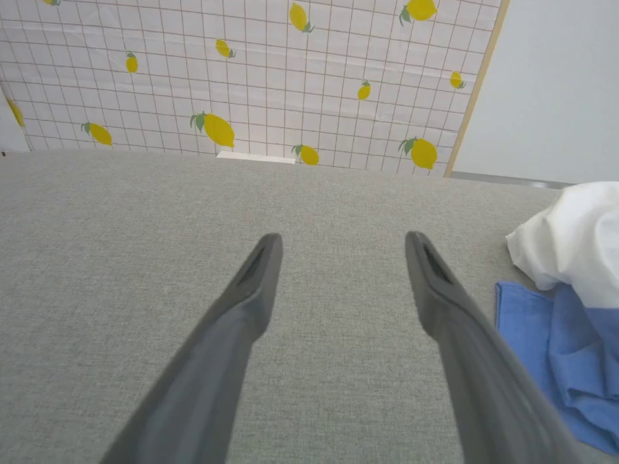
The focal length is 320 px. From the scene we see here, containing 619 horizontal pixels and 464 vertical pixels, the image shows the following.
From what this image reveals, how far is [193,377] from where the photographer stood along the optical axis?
0.209 ft

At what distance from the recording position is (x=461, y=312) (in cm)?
7.1

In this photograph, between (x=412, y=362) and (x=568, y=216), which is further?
(x=568, y=216)

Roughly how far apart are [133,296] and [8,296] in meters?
0.08

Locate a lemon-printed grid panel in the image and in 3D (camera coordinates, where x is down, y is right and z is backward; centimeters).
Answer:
(244, 77), at (-39.5, -16.7, -79.7)

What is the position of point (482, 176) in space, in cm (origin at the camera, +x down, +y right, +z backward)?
(-20.3, 63.4, -110.1)

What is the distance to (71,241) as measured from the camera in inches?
10.09

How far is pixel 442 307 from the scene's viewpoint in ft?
0.25

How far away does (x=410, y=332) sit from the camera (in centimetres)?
20.4

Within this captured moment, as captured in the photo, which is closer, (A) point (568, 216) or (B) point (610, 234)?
(B) point (610, 234)

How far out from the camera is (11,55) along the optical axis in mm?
783

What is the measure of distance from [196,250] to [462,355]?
0.22 m

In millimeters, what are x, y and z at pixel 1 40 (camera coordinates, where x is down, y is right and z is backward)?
(-472, -762, -762)

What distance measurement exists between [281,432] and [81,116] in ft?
3.40

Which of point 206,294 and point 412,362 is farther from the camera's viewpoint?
point 206,294

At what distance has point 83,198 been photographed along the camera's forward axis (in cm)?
30.7

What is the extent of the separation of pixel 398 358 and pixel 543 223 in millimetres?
167

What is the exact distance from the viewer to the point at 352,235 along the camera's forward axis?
0.924 ft
